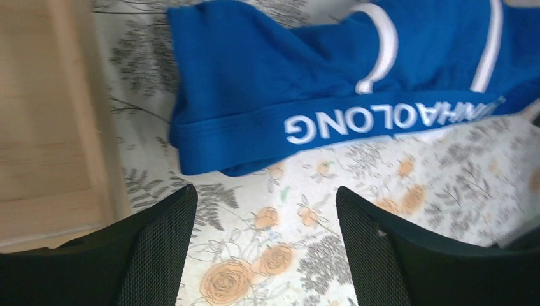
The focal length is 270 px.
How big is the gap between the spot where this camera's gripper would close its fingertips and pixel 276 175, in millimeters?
50

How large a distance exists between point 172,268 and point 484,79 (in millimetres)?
234

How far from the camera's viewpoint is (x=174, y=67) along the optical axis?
155 mm

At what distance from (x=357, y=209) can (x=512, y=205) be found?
352 millimetres

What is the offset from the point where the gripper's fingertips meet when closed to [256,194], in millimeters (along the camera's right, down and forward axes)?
(-9, 9, 47)

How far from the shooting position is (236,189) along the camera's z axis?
0.19 meters

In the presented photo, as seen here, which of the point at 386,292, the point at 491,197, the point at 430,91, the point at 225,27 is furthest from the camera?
the point at 491,197

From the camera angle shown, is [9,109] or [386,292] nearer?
[386,292]

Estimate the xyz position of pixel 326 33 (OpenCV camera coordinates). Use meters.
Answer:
(0.029, -0.064, 0.141)

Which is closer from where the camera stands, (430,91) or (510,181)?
(430,91)

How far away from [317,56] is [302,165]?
0.09m

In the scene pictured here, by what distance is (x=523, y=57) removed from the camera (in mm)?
203

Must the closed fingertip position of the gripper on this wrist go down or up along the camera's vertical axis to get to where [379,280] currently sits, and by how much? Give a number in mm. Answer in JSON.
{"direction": "down", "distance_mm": 23}

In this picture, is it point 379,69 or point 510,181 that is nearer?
point 379,69

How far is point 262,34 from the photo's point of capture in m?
0.14

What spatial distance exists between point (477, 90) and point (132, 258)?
237mm

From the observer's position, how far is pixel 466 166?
28.3 centimetres

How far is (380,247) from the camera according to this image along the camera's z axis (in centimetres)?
9.1

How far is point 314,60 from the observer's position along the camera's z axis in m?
0.14

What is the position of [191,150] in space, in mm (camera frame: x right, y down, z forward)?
(-41, -3, 139)

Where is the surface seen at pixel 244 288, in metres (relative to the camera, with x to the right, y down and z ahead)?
(-0.021, 0.104, 0.213)

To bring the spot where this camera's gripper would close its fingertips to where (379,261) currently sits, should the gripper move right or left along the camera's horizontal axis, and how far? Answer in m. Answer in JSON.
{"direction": "right", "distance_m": 0.039}

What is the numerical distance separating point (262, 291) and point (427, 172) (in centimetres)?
18.8

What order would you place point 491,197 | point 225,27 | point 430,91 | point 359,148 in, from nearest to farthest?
point 225,27
point 430,91
point 359,148
point 491,197

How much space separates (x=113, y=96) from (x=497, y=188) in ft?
1.30

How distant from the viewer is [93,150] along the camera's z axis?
0.14 m

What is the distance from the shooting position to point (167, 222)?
4.13 inches
